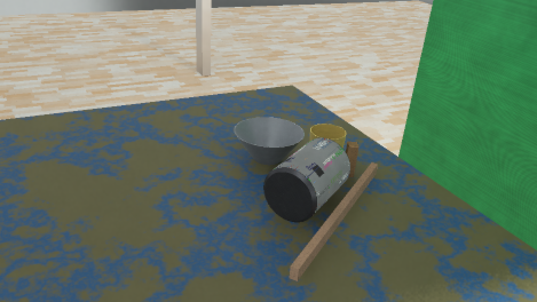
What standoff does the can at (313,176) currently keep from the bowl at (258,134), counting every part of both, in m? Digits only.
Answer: 0.02
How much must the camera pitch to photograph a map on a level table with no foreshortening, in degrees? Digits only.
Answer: 63
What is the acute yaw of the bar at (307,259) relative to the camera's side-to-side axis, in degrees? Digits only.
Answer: 62
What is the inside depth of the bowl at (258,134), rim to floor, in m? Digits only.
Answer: 0.04
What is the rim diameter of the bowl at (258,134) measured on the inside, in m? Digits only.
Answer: 0.10
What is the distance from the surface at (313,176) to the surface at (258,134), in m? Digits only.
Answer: 0.21
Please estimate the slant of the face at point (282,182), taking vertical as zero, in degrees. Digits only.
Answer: 0
